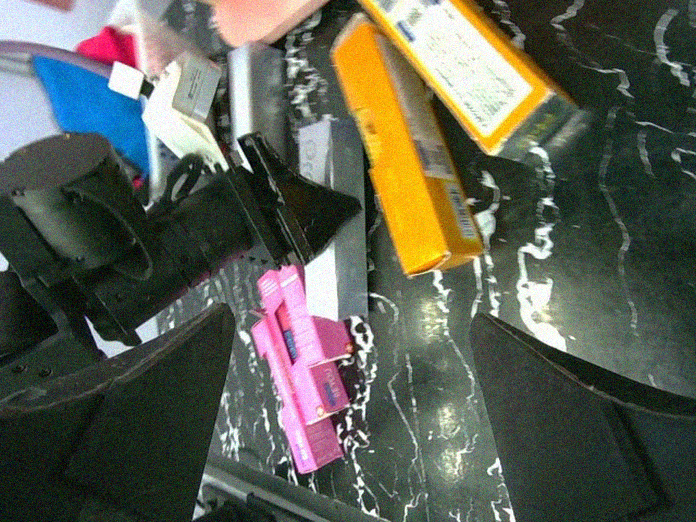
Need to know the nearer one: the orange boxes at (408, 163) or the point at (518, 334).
the point at (518, 334)

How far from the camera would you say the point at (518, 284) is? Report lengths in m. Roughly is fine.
0.29 m

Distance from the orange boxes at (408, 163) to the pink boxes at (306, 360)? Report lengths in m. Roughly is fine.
0.21 m

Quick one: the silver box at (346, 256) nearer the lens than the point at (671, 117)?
nope

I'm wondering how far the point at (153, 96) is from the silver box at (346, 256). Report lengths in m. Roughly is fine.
0.18 m

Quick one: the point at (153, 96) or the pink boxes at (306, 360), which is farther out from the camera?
the pink boxes at (306, 360)

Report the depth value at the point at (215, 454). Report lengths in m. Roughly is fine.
0.65 m

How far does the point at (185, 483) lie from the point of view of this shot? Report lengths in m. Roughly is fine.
0.11 m

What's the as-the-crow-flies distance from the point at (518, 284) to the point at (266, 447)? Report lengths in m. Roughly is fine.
0.40 m

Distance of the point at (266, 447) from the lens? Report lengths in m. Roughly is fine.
0.54 m

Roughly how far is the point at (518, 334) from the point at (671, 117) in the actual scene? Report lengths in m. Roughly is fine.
0.19 m

